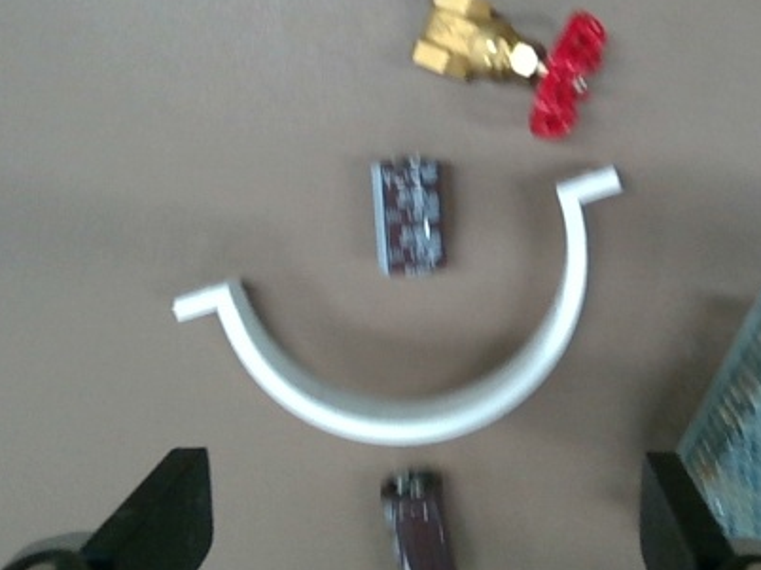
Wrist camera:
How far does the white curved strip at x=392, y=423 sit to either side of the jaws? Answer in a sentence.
Seen from the wrist camera, the white curved strip at x=392, y=423 is offset from the fingertips by 2.4 cm to the left.
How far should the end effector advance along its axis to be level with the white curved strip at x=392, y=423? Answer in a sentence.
Looking down the gripper's axis, the fingertips are behind the white curved strip at x=392, y=423 by 15.1 cm.
